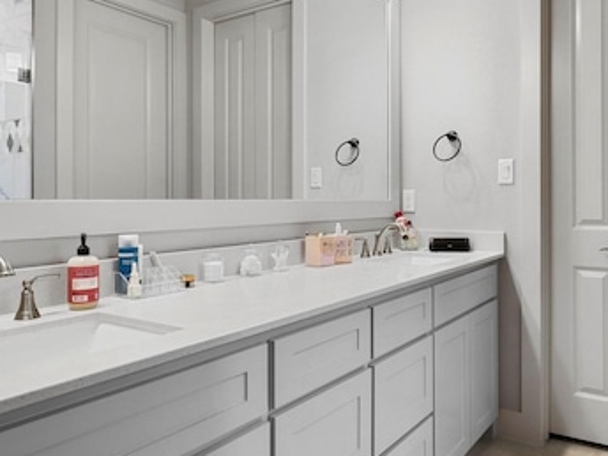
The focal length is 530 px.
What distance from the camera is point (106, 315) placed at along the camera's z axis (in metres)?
1.25

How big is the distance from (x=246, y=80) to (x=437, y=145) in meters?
1.06

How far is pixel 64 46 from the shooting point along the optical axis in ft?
4.45

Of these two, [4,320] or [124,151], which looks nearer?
[4,320]

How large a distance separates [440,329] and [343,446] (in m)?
0.62

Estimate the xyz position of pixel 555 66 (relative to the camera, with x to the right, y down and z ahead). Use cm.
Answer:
(112, -72, 218)

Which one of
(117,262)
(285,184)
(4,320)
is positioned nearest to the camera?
(4,320)

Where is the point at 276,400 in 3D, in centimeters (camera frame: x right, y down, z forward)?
(-5, 36, 115)

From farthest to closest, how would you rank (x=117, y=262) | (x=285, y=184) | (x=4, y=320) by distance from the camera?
(x=285, y=184)
(x=117, y=262)
(x=4, y=320)

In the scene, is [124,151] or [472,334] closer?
[124,151]

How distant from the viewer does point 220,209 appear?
1.75 m

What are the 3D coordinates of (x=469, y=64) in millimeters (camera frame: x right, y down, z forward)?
(777, -767, 2359)

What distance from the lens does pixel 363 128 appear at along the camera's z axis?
2.38 meters

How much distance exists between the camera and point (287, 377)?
3.87 ft

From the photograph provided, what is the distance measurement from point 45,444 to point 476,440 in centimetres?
178

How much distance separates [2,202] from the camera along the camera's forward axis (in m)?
1.27

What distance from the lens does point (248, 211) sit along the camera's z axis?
1.85 metres

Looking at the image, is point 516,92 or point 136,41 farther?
point 516,92

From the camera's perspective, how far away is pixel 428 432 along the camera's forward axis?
67.9 inches

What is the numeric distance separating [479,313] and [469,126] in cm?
87

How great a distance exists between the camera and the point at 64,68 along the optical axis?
1363 mm

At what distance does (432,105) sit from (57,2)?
66.2 inches

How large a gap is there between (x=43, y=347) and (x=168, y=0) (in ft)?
3.31
